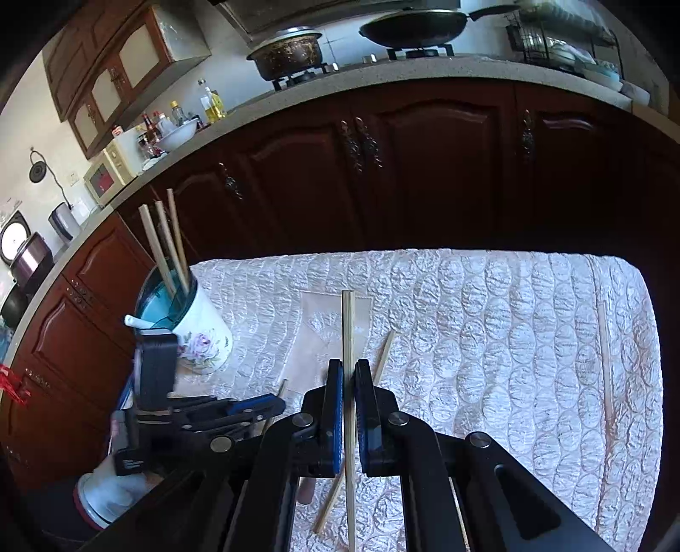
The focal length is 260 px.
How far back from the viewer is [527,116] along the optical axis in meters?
0.377

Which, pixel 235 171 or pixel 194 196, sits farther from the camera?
pixel 194 196

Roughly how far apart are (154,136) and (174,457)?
4.595 ft

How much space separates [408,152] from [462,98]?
20.0 cm

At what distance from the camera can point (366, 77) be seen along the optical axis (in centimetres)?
41.2

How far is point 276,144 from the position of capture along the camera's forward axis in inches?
23.65

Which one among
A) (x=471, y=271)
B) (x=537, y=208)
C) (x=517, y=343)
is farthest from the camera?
(x=537, y=208)

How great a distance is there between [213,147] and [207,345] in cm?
63.4

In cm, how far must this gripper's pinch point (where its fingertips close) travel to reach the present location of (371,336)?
18.1

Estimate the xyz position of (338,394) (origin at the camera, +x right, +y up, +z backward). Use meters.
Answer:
(-0.002, -0.035, -0.096)

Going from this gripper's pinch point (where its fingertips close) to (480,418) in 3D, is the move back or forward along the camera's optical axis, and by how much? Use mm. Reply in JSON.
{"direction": "forward", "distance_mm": 82}

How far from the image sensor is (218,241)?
0.941 m

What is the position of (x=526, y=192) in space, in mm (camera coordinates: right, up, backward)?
(493, 292, -529)

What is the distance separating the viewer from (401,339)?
0.962 ft

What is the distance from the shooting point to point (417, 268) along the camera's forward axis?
0.973 feet

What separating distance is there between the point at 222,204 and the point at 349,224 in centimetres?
44.6

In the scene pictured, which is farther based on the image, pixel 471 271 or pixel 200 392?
pixel 200 392

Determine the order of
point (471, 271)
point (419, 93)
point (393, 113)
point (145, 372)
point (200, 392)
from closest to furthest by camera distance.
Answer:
point (145, 372) < point (471, 271) < point (200, 392) < point (419, 93) < point (393, 113)

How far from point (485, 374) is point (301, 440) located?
0.761 ft

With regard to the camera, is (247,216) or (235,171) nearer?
(235,171)

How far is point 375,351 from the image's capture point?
0.295 meters

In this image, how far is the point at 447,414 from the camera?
22.9cm

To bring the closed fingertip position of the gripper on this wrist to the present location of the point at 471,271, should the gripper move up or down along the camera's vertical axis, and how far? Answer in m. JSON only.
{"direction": "up", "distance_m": 0.071}

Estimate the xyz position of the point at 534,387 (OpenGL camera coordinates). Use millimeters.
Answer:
(199, -88, -207)

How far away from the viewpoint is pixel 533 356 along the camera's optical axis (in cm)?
22.2

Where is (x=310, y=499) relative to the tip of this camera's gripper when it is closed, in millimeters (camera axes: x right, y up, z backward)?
(-32, -159, -75)

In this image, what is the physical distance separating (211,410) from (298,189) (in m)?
0.655
